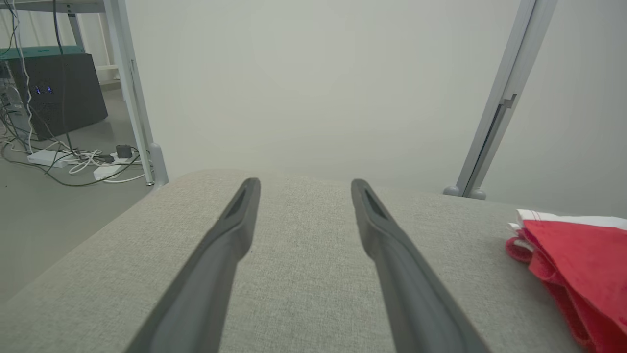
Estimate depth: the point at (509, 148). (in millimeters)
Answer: 626 mm.
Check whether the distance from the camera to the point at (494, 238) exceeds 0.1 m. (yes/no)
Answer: Yes.
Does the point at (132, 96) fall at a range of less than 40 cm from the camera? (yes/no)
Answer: No.
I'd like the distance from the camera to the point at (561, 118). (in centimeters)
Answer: 57.0 cm.
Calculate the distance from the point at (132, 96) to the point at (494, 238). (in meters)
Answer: 1.023 m.
